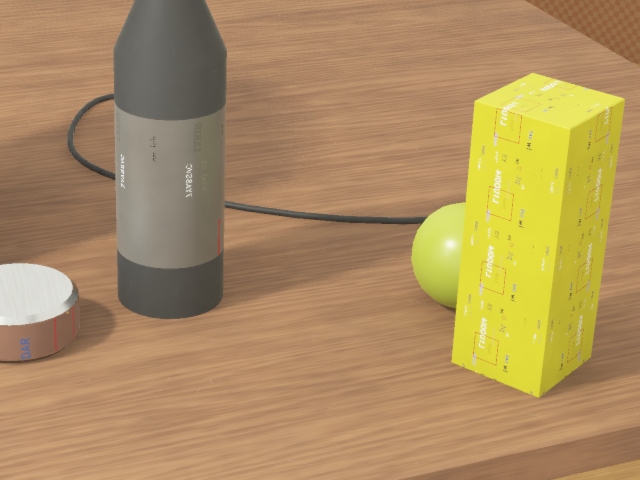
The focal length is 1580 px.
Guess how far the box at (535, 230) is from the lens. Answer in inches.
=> The depth of the box at (535, 230) is 39.1 inches.
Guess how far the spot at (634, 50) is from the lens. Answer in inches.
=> The depth of the spot at (634, 50) is 176.8 inches.
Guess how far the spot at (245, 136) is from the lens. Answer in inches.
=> The depth of the spot at (245, 136) is 55.8 inches.
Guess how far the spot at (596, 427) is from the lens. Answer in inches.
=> The depth of the spot at (596, 427) is 39.6 inches.
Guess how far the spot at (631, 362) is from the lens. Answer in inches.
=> The depth of the spot at (631, 362) is 42.6 inches.
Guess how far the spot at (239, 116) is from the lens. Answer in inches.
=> The depth of the spot at (239, 116) is 57.5 inches.
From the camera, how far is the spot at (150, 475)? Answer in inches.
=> By my estimate, the spot at (150, 475) is 37.0 inches from the camera.
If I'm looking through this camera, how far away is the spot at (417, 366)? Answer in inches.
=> From the viewpoint of this photo, the spot at (417, 366) is 42.0 inches away.
